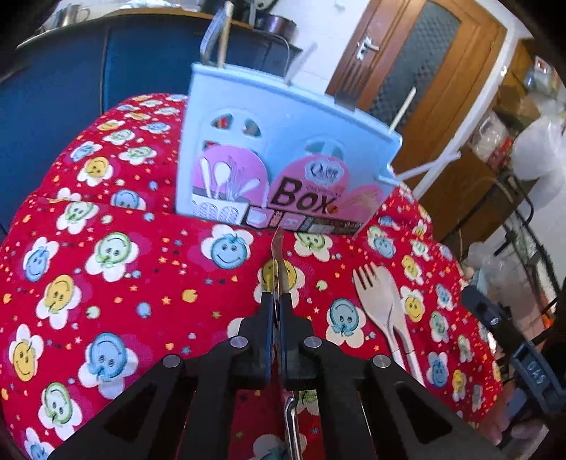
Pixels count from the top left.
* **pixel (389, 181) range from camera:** 167 mm.
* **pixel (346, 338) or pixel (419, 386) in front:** Pixel (419, 386).
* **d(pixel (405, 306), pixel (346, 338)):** 80 mm.
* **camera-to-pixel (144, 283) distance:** 117 mm.
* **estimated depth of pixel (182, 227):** 151 mm.
